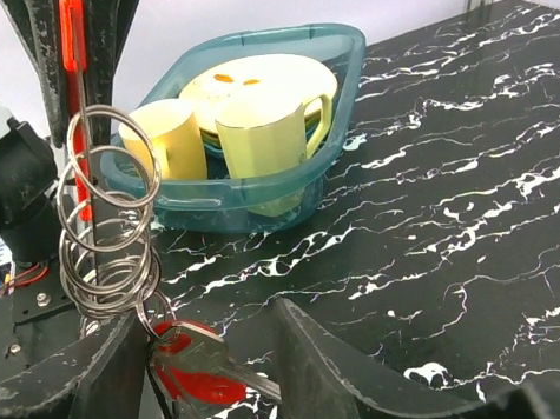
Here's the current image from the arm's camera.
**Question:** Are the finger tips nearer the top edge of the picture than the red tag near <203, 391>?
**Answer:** Yep.

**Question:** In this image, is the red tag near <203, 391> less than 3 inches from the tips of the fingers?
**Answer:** yep

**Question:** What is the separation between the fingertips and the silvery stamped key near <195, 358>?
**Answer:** It's 1.8 centimetres.

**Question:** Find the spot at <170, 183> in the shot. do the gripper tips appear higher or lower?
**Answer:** In the shot, the gripper tips appear lower than the spot at <170, 183>.

